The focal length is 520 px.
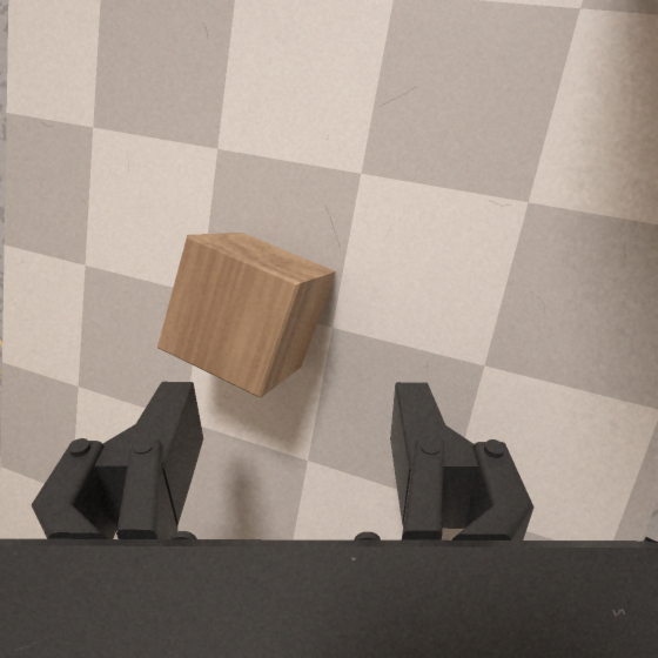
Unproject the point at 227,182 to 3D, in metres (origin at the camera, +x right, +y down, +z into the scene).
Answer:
(-0.035, -0.050, 0.178)

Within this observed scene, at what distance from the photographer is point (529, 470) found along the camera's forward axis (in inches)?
6.56

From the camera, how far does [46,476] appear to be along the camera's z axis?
23.0cm

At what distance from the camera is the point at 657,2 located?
0.438 ft

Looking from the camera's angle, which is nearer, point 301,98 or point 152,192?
point 301,98

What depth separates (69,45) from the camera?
0.608 ft

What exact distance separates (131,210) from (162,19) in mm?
65

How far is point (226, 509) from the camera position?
0.672 feet

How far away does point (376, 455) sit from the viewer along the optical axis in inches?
7.14

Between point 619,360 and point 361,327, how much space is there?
0.078m

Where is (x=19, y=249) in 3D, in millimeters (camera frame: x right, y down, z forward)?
(-125, -32, 210)

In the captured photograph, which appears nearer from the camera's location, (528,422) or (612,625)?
(612,625)

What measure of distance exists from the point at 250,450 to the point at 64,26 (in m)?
0.167

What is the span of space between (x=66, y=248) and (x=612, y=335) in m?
0.196

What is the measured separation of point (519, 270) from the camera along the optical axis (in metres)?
0.156

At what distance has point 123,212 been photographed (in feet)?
0.630
